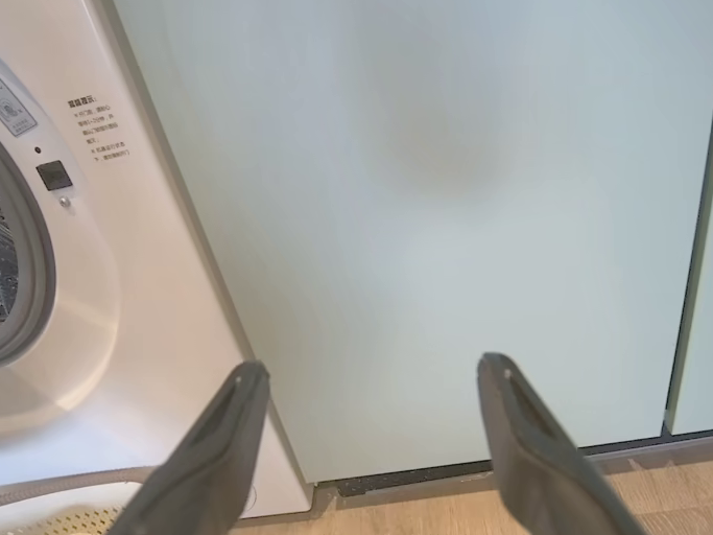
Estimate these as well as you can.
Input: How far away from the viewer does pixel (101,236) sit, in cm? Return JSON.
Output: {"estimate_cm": 44.2}
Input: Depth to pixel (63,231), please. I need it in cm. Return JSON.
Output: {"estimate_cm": 44.6}
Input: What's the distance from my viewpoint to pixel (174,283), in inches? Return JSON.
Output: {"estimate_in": 17.6}
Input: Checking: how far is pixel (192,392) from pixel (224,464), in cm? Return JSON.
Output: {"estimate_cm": 46.6}
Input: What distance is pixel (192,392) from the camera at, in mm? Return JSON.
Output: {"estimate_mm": 511}
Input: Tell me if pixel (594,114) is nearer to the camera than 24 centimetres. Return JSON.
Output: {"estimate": false}
